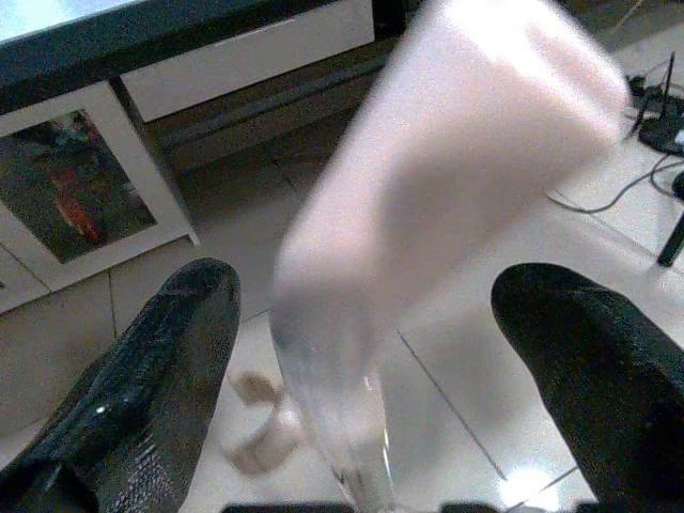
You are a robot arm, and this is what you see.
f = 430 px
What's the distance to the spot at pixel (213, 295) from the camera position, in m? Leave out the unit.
0.085

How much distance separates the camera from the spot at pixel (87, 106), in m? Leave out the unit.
0.804

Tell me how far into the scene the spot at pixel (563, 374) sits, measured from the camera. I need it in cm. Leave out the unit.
7.9

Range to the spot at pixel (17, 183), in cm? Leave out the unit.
84.8

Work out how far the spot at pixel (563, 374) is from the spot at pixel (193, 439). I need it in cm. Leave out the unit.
6.7

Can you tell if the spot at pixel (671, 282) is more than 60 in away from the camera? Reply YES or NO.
NO.

